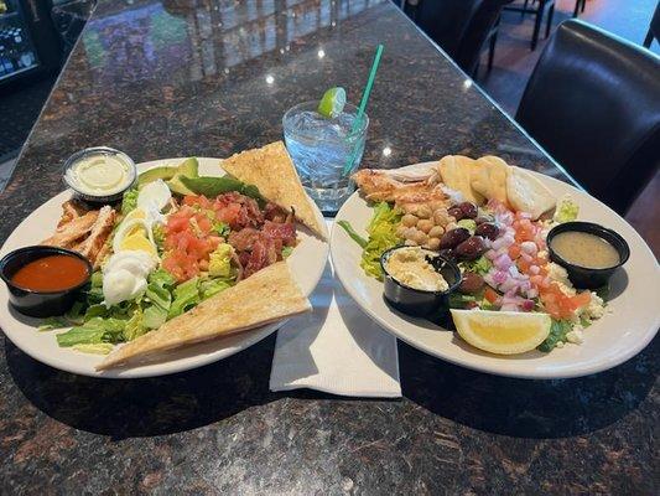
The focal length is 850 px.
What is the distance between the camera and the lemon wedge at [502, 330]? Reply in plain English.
The distance from the camera to the lemon wedge at [502, 330] comes out to 61.5 cm.
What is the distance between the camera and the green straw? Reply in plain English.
The distance from the camera to the green straw comes out to 81.3 cm.
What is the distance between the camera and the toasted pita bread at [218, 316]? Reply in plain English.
The distance from the camera to the toasted pita bread at [218, 316] comes out to 61.2 cm.
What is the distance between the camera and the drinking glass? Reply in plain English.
The distance from the camera to the drinking glass comes out to 81.4 cm.
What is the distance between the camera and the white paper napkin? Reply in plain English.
The distance from the camera to the white paper napkin comes out to 65.6 cm.
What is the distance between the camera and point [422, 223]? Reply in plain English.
The distance from the camera to point [422, 223] comes out to 73.6 cm.
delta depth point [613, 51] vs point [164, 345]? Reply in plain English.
Depth-wise, point [613, 51] exceeds point [164, 345] by 30.1 cm.
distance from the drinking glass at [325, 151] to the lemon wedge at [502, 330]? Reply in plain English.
In the real scene, the drinking glass at [325, 151] and the lemon wedge at [502, 330] are separated by 28.2 cm, point to point.
